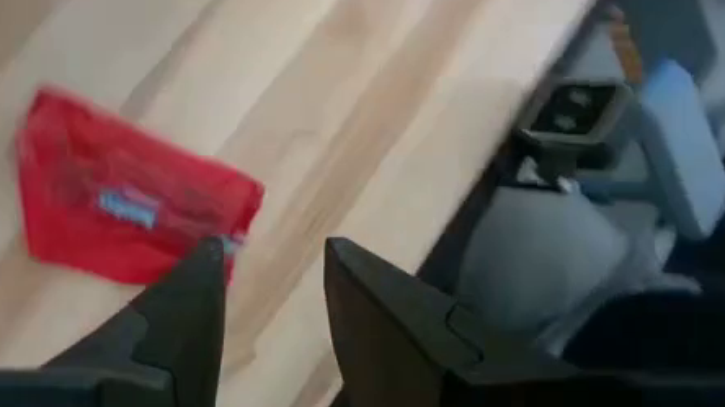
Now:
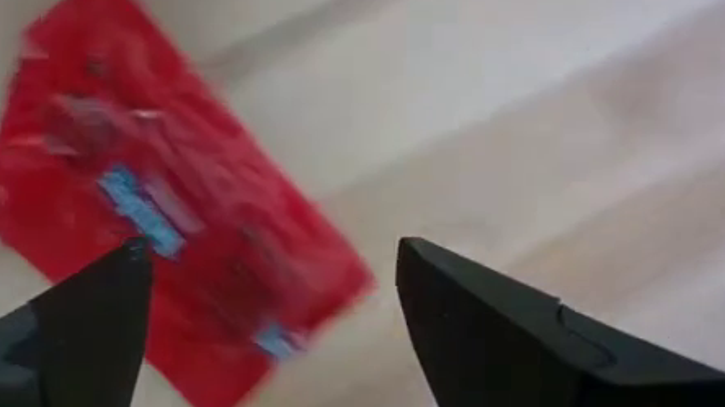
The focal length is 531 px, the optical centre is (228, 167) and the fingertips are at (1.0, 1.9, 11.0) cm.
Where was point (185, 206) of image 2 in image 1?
[149, 194]
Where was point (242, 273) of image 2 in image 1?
[195, 216]
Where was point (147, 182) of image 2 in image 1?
[123, 191]
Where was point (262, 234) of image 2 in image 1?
[196, 190]
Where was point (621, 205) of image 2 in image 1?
[369, 85]
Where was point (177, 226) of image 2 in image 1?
[149, 207]
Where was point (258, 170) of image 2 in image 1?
[177, 156]
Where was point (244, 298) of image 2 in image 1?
[202, 229]
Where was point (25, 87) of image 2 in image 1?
[30, 172]
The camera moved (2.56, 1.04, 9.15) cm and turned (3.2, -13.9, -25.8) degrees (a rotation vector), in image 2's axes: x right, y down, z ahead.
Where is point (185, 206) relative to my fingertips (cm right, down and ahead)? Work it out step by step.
Match in image 1: (149, 194)
Lens distortion: small
Corrected for the turn = (149, 194) rotated by (-3.2, 13.9, 25.8) degrees = (264, 214)
Shift in x = 264 − 185 = 79 px
Pixels from centre = 264 − 228 = 36 px
Depth = (focal length × move right − pixels from centre × move ahead) / shift = (531 × 2.56 − 36 × 9.15) / 79 = (1359.36 − 329.4) / 79 = 1029.96 / 79 = 13.0 cm
Right of the camera = (x − centre x) × depth / focal length = (185 − 228) × 13.0 / 531 = -1.1 cm
Down from the camera = (y − centre y) × depth / focal length = (206 − 167) × 13.0 / 531 = 1.0 cm
From the fingertips = (right, down, depth) − fingertips = (-1.1, 1.0, 13.0) − (1.0, 1.9, 11.0) = (-2.1, -0.9, 2.0) cm
Between the fingers? no
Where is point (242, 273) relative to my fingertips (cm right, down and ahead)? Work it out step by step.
Match in image 1: (195, 216)
Lens distortion: small
Corrected for the turn = (195, 216) rotated by (-3.2, 13.9, 25.8) degrees = (295, 255)
Shift in x = 295 − 242 = 53 px
Pixels from centre = 295 − 228 = 67 px
Depth = (focal length × move right − pixels from centre × move ahead) / shift = (531 × 2.56 − 67 × 9.15) / 53 = (1359.36 − 613.05) / 53 = 746.31 / 53 = 14.1 cm
Right of the camera = (x − centre x) × depth / focal length = (242 − 228) × 14.1 / 531 = 0.4 cm
Down from the camera = (y − centre y) × depth / focal length = (273 − 167) × 14.1 / 531 = 2.8 cm
From the fingertips = (right, down, depth) − fingertips = (0.4, 2.8, 14.1) − (1.0, 1.9, 11.0) = (-0.6, 0.9, 3.1) cm
Between the fingers? no
